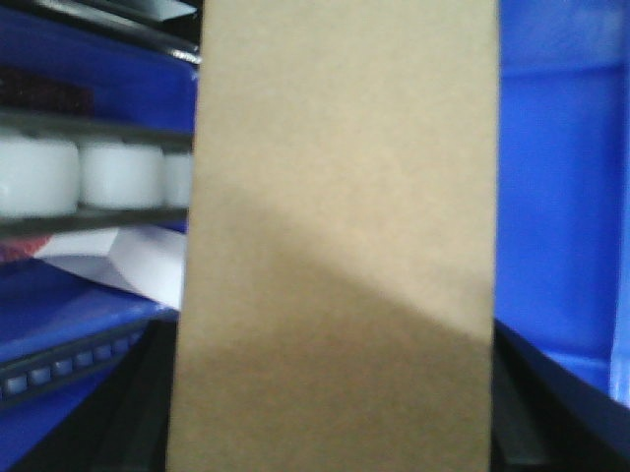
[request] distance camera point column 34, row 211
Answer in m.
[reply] about 0.168 metres
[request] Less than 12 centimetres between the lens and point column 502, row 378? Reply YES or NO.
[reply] YES
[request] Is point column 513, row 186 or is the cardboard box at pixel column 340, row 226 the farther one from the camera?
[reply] point column 513, row 186
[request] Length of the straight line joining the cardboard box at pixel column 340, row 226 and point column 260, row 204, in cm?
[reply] about 1.4 centimetres
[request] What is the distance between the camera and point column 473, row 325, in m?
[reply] about 0.077 metres
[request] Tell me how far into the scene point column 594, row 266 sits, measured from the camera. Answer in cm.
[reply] about 21.0 centimetres
